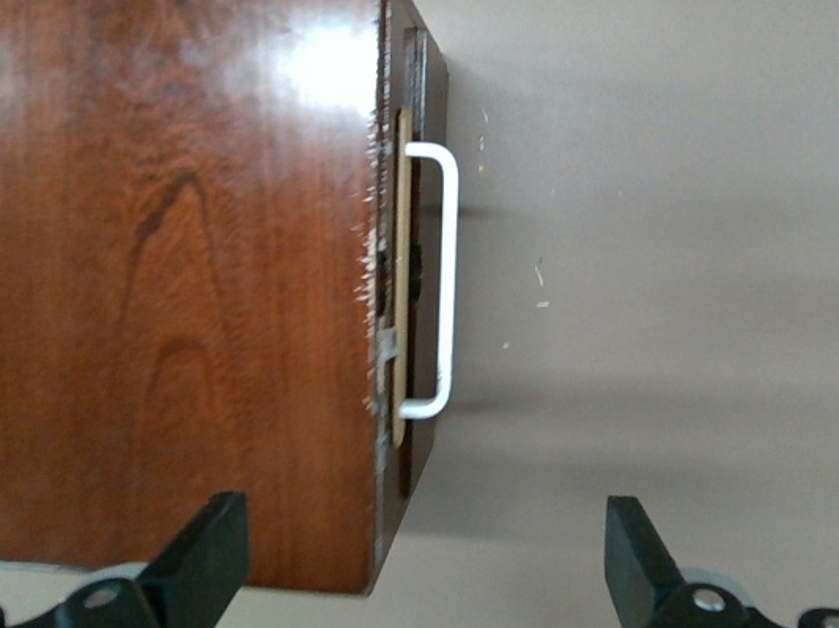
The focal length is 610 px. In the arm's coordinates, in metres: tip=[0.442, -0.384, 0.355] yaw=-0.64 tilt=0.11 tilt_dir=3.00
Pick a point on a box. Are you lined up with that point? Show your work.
Box: pixel (162, 255)
Where the gripper would land: (496, 291)
Gap right in the image ≈ -0.166 m
Gap up in the image ≈ 0.054 m
Image right, in the arm's axes = (cos(yaw), sin(yaw)) = (cos(-0.64), sin(-0.64)) = (0.802, -0.597)
Image up, in the arm's axes = (-sin(yaw), cos(yaw)) = (0.597, 0.802)
Move = gap right × image right + gap up × image up = -0.166 × (0.802, -0.597) + 0.054 × (0.597, 0.802) = (-0.101, 0.142) m
Goal = tip + move = (0.442, -0.384) + (-0.101, 0.142) = (0.341, -0.242) m
Distance to move = √((-0.101)² + 0.142²) = 0.174 m
Lined up (within 0.02 m)? 0.174 ≥ 0.02, so no
